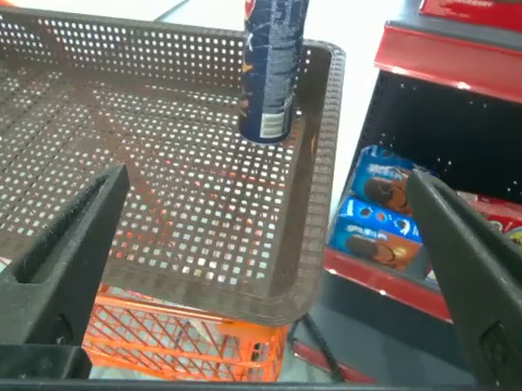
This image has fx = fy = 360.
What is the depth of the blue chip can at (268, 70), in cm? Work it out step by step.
True size ≈ 5.5 cm
Endpoints: (242, 69), (299, 73)
Apparent size = sqrt((299 - 242)^2 + (73 - 69)^2) = 57 px
Depth = focal length * true size / apparent size = 360 * 5.5 / 57 = 34.7 cm
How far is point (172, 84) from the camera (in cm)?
49.3
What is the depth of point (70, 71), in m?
0.516
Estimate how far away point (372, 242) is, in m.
0.594
